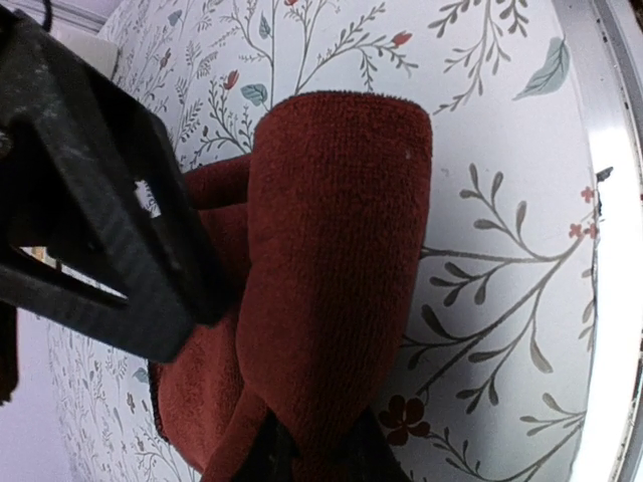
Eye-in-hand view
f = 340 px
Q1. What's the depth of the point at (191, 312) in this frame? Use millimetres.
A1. Roughly 67 millimetres

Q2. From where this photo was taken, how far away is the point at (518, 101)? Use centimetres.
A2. Roughly 8.5 centimetres

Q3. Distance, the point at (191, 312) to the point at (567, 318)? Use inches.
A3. Roughly 3.7 inches

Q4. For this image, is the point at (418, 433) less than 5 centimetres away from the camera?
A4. No

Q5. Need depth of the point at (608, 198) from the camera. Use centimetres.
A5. Roughly 6.9 centimetres

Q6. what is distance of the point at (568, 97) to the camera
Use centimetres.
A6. Roughly 7.6 centimetres

